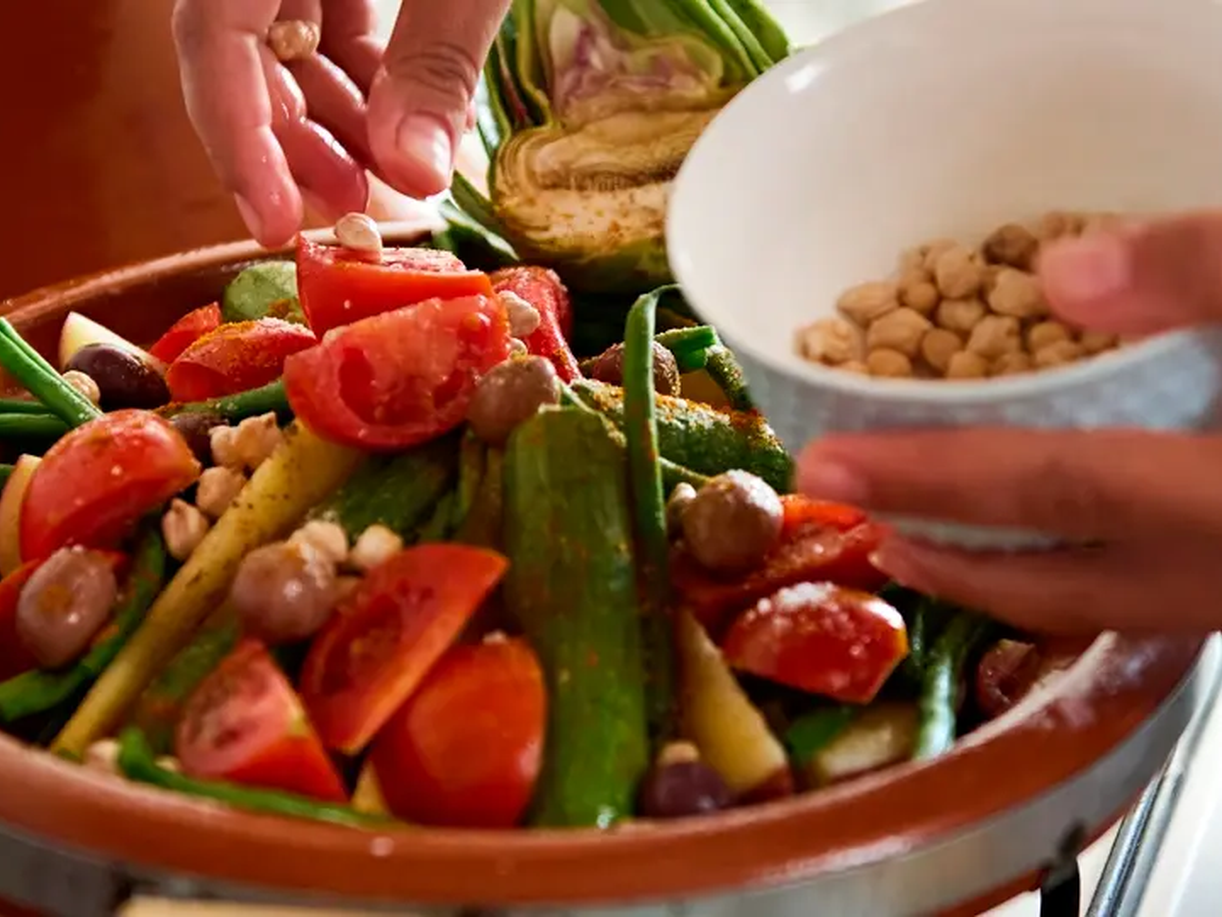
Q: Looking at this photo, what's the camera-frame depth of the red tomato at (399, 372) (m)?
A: About 0.451m from the camera.
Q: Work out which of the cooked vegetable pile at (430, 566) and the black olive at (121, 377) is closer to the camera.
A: That's the cooked vegetable pile.
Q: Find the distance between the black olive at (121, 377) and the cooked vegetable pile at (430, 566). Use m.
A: Roughly 0.133m in a straight line.
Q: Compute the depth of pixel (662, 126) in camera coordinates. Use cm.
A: It's about 61.5cm away.
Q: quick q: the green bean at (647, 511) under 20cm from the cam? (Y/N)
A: N
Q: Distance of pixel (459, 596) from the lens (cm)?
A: Close to 41.2cm.
